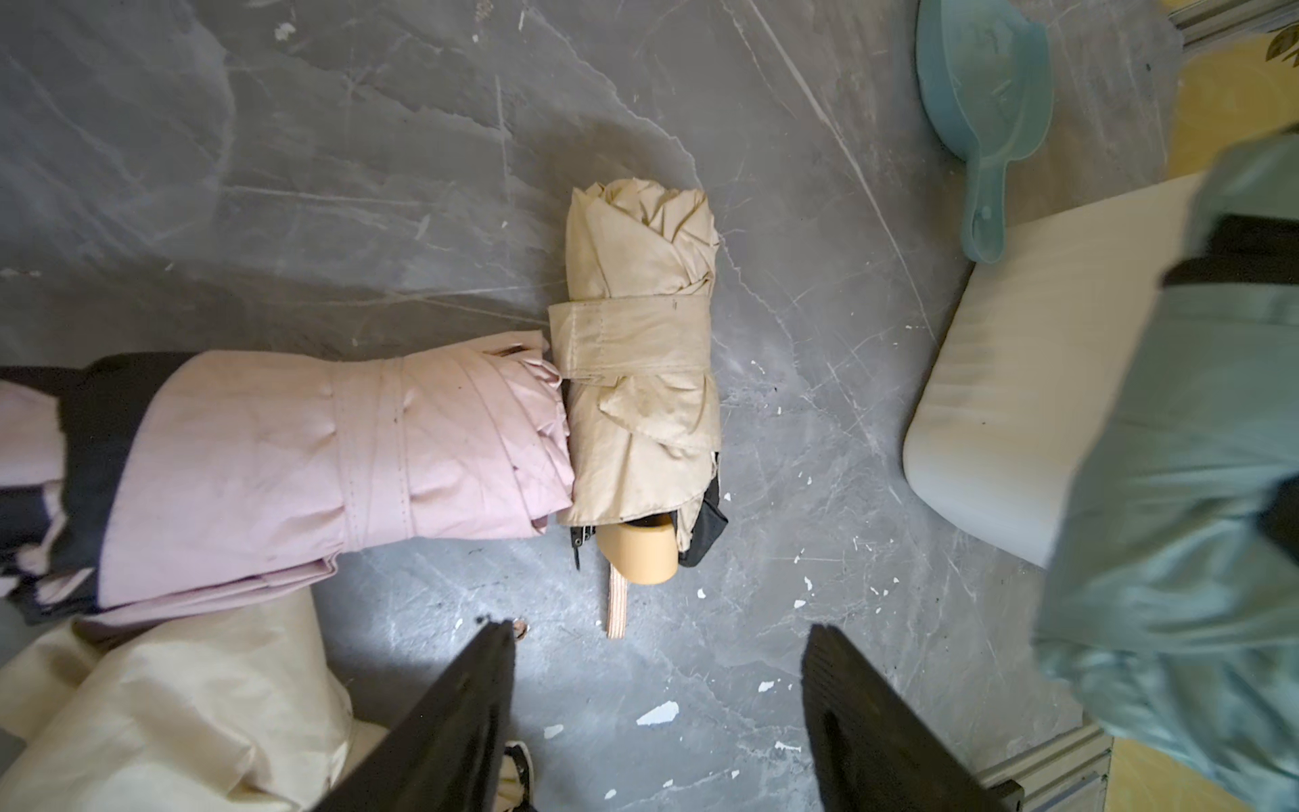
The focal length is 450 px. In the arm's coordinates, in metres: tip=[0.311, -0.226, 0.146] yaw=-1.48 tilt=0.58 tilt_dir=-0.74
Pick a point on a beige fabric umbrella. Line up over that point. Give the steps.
Beige fabric umbrella: pixel (633, 328)
Spot straight below the gripper: (547, 511)
Gap right in the picture ≈ 0.035 m
Gap up in the picture ≈ 0.068 m
Picture right, in the arm's axes = (cos(yaw), sin(yaw)) = (cos(-1.48), sin(-1.48)) = (0.091, -0.996)
Picture up, in the arm's axes = (-sin(yaw), cos(yaw)) = (0.996, 0.091)
Move = gap right × picture right + gap up × picture up = 0.035 × (0.091, -0.996) + 0.068 × (0.996, 0.091) = (0.071, -0.029) m
Goal = tip + move = (0.311, -0.226) + (0.071, -0.029) = (0.382, -0.255) m
Distance to move = √(0.071² + (-0.029)²) = 0.077 m
Already lined up (within 0.02 m)? 0.077 ≥ 0.02, so no
